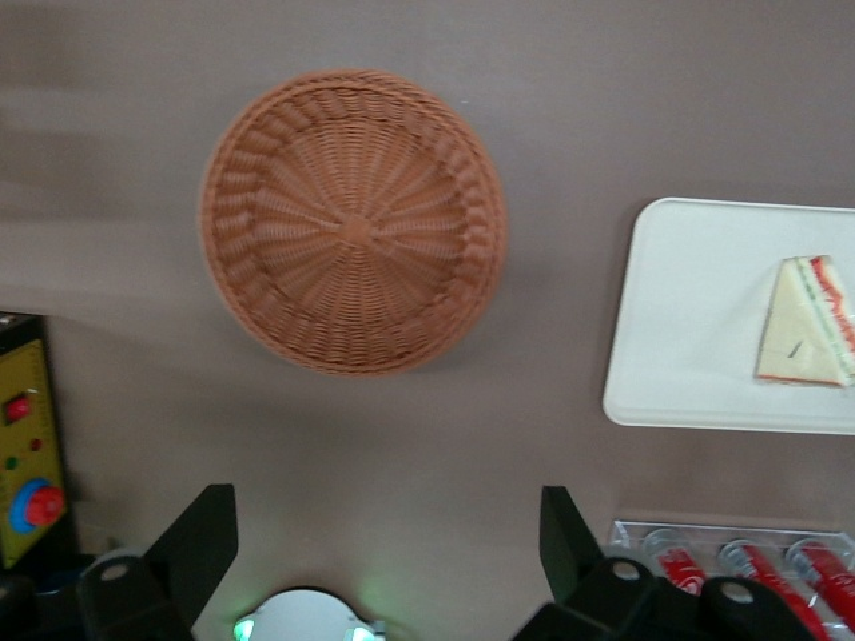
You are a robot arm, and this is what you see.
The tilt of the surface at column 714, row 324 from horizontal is 0 degrees.
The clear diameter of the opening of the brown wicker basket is 27cm.
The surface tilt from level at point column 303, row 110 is 58 degrees.
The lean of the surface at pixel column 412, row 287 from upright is 85 degrees.
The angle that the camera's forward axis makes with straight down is 18 degrees.
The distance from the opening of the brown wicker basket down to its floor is 5cm.
